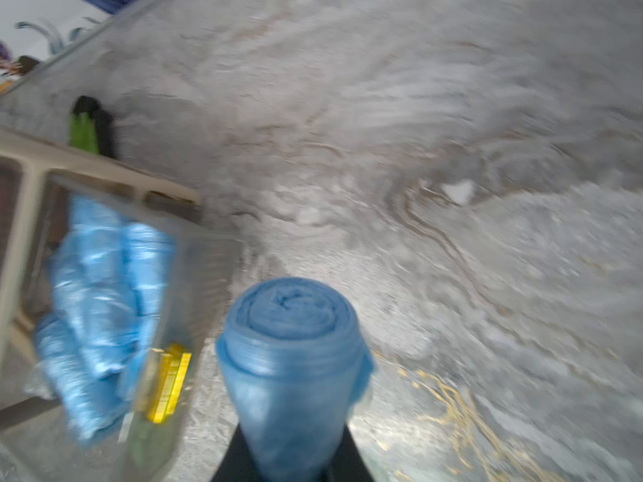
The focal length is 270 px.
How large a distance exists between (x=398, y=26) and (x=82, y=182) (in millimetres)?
286

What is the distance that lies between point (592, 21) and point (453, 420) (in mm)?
291

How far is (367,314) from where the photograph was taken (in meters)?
0.25

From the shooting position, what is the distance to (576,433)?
20.7 cm

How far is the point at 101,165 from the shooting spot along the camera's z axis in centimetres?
19.5

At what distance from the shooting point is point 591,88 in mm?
209

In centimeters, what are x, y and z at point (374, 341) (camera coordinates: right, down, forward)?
(4.5, 8.2, 24.5)

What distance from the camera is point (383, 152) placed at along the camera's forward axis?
248 mm

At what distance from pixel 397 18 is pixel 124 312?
317 millimetres

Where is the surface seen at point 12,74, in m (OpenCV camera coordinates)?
(-0.619, -0.311, 0.469)

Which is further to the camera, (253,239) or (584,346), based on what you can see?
(253,239)

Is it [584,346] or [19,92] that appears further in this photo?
[19,92]

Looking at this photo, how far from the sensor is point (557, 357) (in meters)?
0.21

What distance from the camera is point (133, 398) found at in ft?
0.48

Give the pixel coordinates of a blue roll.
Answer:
(291, 359)

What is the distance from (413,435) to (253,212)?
238 mm

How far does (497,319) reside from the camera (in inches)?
8.70

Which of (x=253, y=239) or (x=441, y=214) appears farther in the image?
(x=253, y=239)
